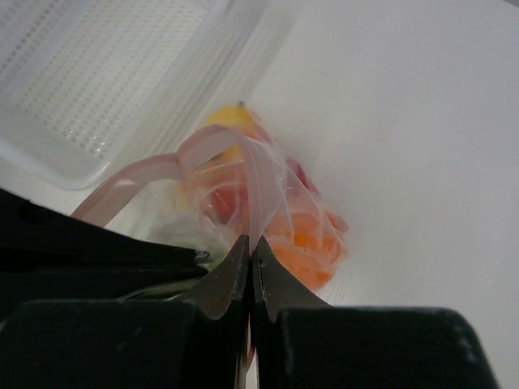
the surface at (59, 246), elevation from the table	0.32 m
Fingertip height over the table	0.27 m
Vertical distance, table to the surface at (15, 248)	0.33 m
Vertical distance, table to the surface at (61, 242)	0.32 m
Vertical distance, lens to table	0.42 m
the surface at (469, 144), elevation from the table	0.00 m
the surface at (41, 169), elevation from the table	0.10 m
